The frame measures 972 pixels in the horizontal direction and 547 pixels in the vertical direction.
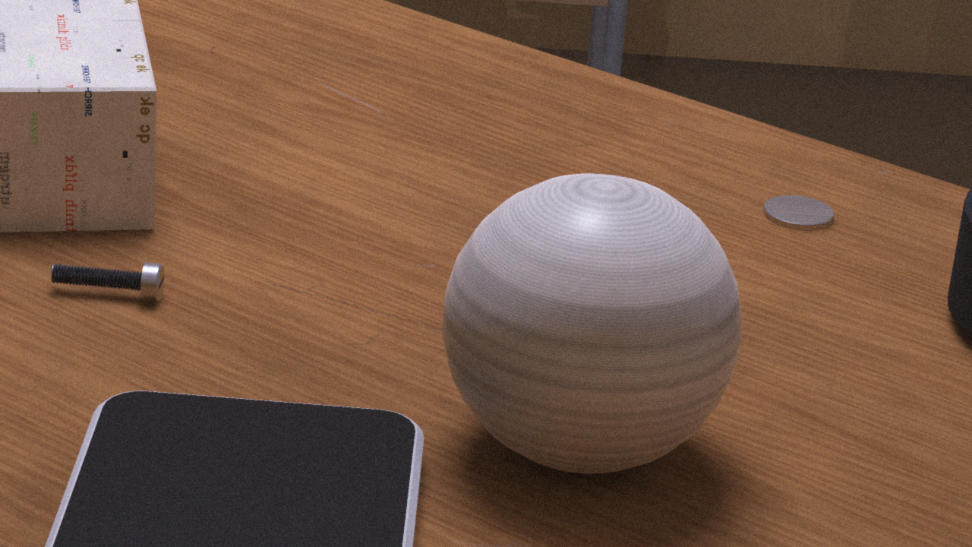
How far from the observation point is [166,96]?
708mm

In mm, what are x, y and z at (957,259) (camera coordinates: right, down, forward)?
(119, -4, 602)

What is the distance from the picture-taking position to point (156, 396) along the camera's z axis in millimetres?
528

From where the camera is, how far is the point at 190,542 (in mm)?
476

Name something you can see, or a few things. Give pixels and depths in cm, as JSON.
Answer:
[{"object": "coin", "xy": [798, 213], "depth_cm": 66.0}, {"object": "bolt", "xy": [114, 279], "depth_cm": 58.4}]

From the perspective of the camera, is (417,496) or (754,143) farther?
(754,143)

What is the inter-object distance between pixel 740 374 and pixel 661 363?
3.42 inches

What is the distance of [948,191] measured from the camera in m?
0.686

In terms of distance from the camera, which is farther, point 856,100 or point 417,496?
point 856,100

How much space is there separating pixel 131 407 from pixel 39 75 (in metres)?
0.122

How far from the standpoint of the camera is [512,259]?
19.59 inches

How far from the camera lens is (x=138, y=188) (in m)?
0.617

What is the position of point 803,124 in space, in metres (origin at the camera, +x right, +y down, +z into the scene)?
(0.364, -0.171, 2.743)

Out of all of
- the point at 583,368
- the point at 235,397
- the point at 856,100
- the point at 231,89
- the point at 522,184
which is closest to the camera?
the point at 583,368

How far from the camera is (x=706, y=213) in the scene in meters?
0.660

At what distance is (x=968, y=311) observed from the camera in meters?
0.594

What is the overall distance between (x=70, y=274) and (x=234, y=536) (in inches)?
5.07

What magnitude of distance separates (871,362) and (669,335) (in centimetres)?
11.0
